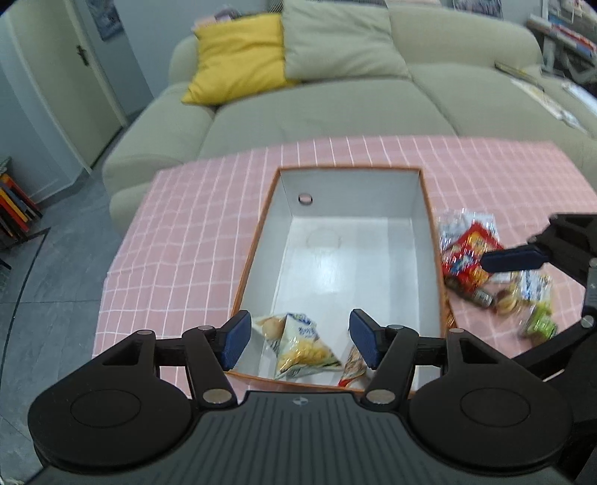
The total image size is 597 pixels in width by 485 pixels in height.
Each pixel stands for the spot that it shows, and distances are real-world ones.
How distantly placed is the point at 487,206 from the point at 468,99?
1.648 feet

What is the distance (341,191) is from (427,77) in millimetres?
760

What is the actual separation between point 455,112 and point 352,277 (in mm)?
620

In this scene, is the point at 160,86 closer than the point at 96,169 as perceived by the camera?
Yes

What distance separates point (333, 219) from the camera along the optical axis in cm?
46.5

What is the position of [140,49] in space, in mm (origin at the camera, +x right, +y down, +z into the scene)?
(-833, -1045, 992)

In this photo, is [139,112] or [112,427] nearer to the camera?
[112,427]

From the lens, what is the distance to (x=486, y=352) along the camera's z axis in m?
0.068

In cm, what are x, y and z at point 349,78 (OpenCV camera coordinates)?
(16.8, -57.4, 79.8)

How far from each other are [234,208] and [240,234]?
72 mm

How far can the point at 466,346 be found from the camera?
80 mm

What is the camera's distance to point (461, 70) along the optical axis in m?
0.823

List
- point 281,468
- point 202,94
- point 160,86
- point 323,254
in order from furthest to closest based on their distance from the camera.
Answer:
point 160,86 > point 202,94 > point 323,254 > point 281,468

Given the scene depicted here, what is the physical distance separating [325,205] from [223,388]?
0.403 meters

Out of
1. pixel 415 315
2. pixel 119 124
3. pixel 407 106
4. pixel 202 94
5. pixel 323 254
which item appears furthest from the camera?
pixel 119 124

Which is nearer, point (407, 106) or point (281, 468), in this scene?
point (281, 468)

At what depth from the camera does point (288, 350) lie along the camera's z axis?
281mm

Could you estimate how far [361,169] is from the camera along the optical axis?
37.5 cm

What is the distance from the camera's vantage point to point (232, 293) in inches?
16.26

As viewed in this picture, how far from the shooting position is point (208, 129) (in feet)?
2.645

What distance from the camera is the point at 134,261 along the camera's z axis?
489mm

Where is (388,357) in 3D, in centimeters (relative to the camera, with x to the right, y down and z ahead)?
(2.7, 3.3, 7.7)

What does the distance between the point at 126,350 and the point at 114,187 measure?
2.738 feet
